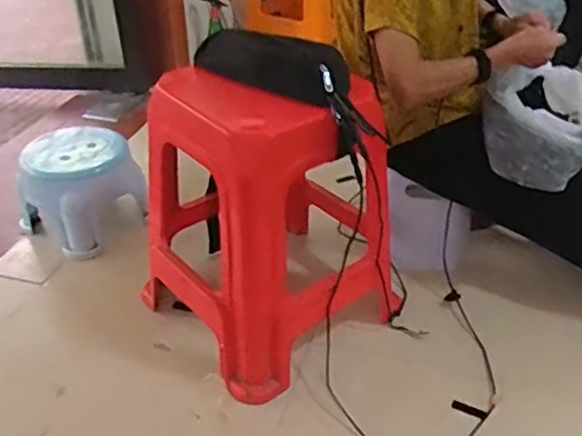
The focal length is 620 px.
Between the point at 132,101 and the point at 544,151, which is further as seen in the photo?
the point at 132,101

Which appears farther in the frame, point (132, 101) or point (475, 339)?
point (132, 101)

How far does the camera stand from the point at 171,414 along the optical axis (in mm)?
1046

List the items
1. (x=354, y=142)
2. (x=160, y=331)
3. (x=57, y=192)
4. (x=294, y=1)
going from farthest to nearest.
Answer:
(x=294, y=1) > (x=57, y=192) > (x=160, y=331) > (x=354, y=142)

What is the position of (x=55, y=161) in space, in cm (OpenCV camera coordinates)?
(-49.2, -11.8, 133.2)

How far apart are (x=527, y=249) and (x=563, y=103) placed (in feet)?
1.019

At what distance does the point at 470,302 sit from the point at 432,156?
311 mm

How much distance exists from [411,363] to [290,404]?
0.786 feet

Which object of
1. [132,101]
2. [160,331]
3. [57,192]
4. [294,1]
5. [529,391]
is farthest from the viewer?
[294,1]

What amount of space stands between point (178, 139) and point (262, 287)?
0.328 metres

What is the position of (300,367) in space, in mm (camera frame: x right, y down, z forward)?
(17, 270, 1121)

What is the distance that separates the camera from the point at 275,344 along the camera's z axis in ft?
3.418

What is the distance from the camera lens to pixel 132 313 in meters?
1.260

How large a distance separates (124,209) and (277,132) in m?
0.602

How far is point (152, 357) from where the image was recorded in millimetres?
1177

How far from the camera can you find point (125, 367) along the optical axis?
3.815 ft

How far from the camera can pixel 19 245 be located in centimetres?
135.9

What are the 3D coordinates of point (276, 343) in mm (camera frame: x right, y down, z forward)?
(-23, 210, 1043)

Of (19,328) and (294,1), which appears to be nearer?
(19,328)

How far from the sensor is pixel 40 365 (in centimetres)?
115.8

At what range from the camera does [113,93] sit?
1957mm

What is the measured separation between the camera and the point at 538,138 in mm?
1023

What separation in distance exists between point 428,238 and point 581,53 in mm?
1135
